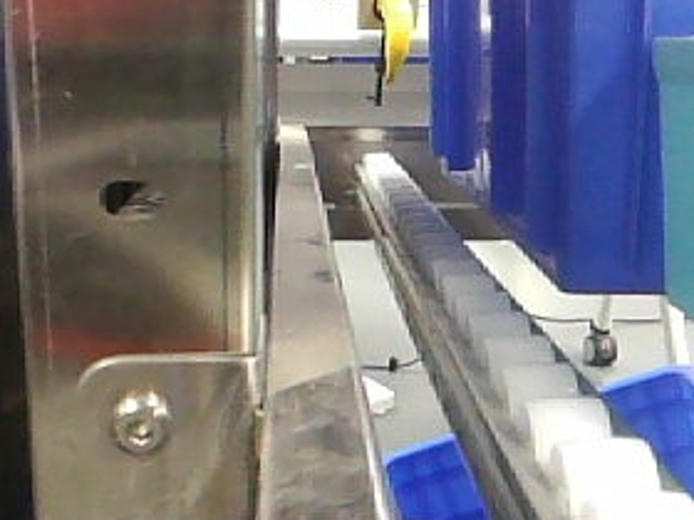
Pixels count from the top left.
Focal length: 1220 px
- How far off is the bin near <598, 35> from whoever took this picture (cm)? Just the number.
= 49.1
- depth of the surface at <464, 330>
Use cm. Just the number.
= 52.3
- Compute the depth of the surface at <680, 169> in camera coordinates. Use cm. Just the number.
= 47.9
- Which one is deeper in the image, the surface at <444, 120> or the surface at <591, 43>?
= surface at <444, 120>
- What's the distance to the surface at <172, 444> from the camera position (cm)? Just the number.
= 27.3
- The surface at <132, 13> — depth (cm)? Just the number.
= 23.7
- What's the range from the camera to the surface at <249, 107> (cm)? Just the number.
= 25.1
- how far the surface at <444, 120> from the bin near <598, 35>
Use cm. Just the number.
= 35.2
